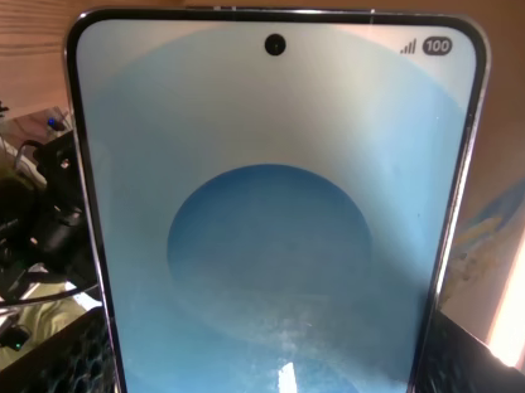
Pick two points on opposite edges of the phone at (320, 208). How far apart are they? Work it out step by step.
Physical size: about 7.0 cm
Edges: (88, 208), (456, 208)
Size in the image = 456 - 88 = 368 px
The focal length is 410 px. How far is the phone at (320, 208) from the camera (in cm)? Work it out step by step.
Depth = focal length * physical size / size in the image = 410 * 7.0 / 368 = 7.8 cm
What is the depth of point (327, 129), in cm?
7.3
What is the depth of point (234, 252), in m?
0.082
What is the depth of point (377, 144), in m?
0.074
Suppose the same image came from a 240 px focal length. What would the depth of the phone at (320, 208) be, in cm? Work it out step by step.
Depth = focal length * physical size / size in the image = 240 * 7.0 / 368 = 4.6 cm
